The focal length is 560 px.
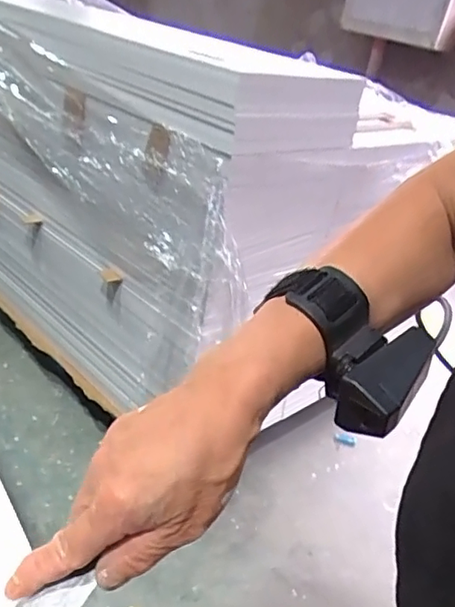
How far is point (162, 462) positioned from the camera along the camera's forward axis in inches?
10.11

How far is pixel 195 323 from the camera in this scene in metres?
1.07

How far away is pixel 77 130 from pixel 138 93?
0.19 meters

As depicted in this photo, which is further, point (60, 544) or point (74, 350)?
point (74, 350)

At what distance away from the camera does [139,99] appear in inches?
42.11

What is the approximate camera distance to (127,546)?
260mm

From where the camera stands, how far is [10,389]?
1542 mm

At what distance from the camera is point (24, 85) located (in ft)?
4.07

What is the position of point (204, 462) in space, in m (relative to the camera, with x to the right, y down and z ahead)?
(-0.011, 0.075, 0.259)

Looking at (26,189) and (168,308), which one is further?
(26,189)

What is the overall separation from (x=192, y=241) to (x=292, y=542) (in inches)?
31.72

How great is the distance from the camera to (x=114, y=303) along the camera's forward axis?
1260 millimetres

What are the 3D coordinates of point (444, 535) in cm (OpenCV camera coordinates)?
(7.6, 8.1, 19.5)

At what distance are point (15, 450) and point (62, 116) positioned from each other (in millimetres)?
804

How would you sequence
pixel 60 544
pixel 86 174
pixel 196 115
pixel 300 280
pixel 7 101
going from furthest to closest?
pixel 7 101
pixel 86 174
pixel 196 115
pixel 300 280
pixel 60 544

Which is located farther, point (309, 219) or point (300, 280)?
point (309, 219)

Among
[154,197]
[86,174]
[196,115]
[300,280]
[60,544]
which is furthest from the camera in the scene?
[86,174]

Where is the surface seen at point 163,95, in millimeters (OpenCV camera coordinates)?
(-113, -362, 1013)

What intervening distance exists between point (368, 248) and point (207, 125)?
0.69 meters

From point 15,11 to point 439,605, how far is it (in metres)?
1.44

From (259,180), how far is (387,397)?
79.6cm

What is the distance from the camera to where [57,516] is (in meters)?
1.18

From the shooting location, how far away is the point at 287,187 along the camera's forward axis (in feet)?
3.59
